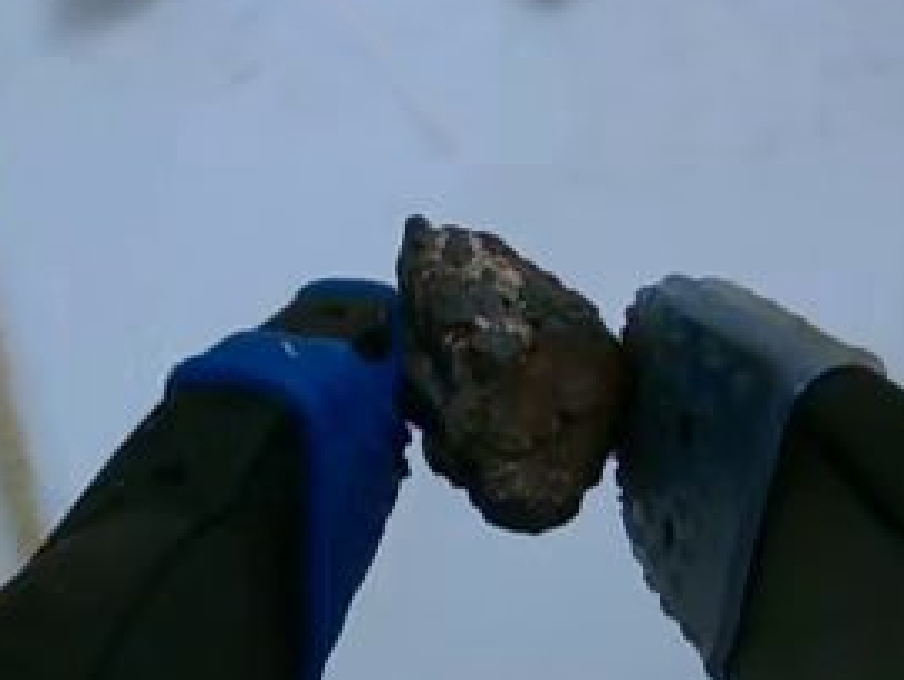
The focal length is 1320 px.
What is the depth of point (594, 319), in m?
0.13
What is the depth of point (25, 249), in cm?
21.1
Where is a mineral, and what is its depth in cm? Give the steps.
Location: (510, 376)
Edges: (510, 246), (510, 527)
Size in the image = 527 - 246 = 281 px
Actual size ≈ 2.8 cm
Depth = focal length · actual size / size in the image = 1320 · 2.8 / 281 = 13.2 cm
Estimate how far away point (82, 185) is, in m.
0.21
